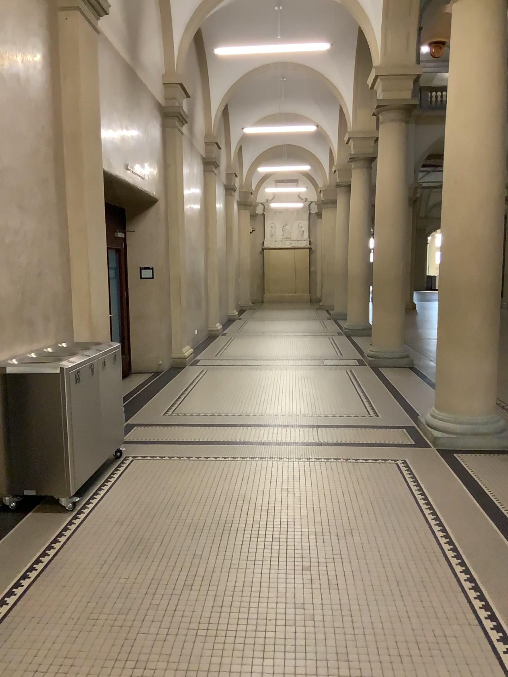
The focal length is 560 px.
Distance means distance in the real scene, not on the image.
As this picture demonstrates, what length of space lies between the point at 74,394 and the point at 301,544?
181 cm

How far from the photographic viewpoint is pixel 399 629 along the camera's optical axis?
99.2 inches

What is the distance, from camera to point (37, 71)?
14.4ft

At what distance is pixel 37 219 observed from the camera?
447 centimetres

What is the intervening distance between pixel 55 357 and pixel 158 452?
1309 mm

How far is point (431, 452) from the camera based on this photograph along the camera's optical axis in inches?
189

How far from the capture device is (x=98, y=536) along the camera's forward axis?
341 cm

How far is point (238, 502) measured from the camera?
3.88m

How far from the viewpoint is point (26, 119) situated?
4.26 m

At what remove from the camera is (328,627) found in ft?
8.35

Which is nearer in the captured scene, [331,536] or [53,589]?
[53,589]

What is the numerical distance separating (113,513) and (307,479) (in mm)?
1455

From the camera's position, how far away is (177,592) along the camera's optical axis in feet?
9.25

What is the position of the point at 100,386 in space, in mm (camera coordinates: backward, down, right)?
(-4508, 442, -1222)

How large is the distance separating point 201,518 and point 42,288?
7.51 ft

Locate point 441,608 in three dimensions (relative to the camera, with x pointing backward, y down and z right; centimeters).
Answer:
(-266, 131, 89)

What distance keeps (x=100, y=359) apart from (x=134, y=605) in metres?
2.17

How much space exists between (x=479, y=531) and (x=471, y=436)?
1.59 meters

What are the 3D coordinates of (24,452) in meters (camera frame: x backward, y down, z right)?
(-3.84, 0.83, -1.56)
